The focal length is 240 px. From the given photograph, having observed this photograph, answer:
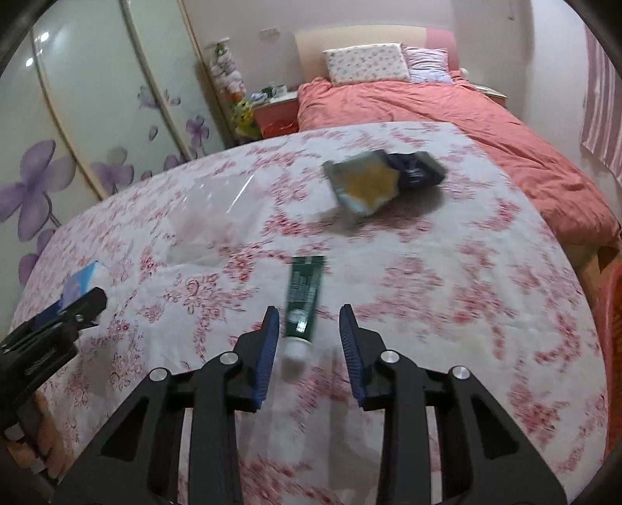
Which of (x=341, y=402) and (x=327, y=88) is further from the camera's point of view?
(x=327, y=88)

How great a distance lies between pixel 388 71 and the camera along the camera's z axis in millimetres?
1429

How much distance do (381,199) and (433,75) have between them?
2.097 m

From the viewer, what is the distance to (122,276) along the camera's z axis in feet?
0.686

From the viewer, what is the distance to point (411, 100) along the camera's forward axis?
3.756 ft

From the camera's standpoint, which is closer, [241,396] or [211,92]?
[241,396]

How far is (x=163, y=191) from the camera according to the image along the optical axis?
31.8 cm

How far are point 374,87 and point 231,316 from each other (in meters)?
1.806

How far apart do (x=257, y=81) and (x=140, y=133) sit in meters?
1.238

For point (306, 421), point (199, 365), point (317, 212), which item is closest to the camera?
point (306, 421)

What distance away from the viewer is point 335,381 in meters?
0.116

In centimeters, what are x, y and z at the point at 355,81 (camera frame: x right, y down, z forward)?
(33.7, -133.1, 149.2)

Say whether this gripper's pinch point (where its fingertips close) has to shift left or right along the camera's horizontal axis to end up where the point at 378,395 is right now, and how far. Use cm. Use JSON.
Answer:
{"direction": "right", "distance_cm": 2.0}

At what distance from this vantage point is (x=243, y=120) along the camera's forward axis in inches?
72.71

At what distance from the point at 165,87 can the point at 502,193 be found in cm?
184.5

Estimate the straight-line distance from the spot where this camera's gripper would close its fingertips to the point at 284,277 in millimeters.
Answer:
48

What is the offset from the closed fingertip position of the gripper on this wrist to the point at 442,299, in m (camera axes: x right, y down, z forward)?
(0.081, -0.007, 0.004)

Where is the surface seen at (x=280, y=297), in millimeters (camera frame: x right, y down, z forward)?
(-21, 30, 159)

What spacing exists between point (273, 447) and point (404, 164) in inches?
8.40

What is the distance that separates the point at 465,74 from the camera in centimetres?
143.4

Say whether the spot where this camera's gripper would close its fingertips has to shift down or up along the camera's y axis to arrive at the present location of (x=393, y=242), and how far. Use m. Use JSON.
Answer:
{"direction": "up", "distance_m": 0.044}

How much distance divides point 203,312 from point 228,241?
70 mm

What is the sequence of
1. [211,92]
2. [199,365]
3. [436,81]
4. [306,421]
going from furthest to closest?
[211,92] > [436,81] > [199,365] > [306,421]

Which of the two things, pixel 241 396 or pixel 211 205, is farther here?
pixel 211 205

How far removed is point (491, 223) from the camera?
16.2cm

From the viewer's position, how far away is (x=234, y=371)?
0.072 metres

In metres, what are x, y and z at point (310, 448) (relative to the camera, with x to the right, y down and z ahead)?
(-0.001, 0.102, 0.093)
